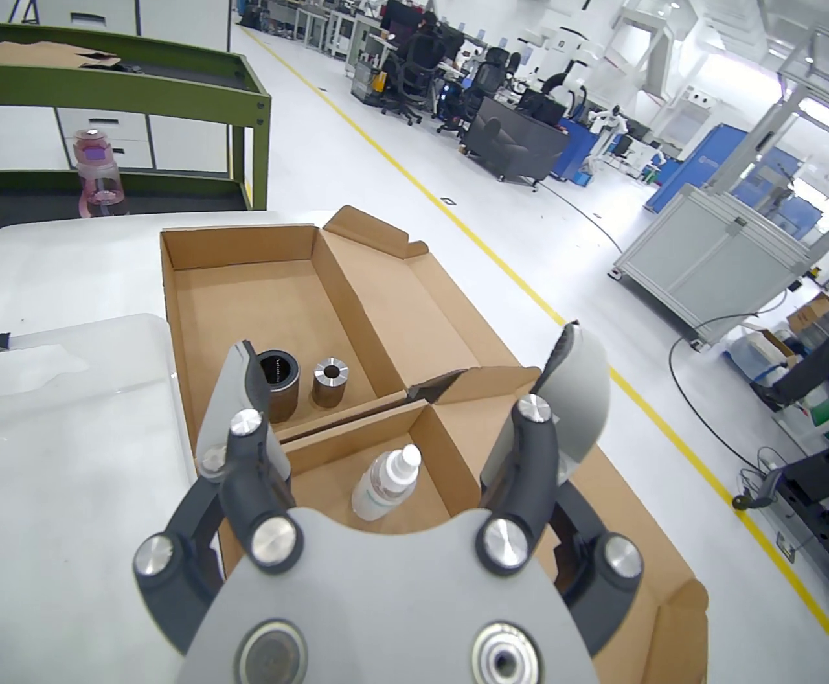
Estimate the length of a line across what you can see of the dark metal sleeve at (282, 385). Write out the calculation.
Real size ≈ 7.8 cm
Edges: (276, 350), (289, 417)
Apparent size = √((289 − 276)² + (417 − 350)²) = 68 px
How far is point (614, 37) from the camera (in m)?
4.643
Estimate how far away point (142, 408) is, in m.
0.321
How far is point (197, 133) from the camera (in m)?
1.554
